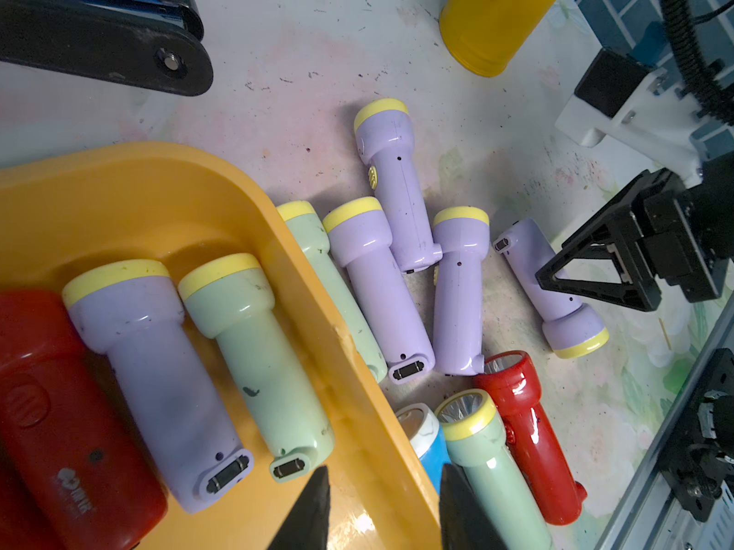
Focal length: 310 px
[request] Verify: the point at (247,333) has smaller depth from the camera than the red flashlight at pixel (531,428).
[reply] Yes
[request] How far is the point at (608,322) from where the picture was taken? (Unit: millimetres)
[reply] 318 millimetres
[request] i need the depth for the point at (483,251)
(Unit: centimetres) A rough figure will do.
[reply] 24 centimetres
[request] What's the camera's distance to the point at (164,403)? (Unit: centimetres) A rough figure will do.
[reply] 15 centimetres
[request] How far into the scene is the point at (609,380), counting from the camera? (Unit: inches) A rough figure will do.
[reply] 12 inches
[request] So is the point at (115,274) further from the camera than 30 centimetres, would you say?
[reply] No
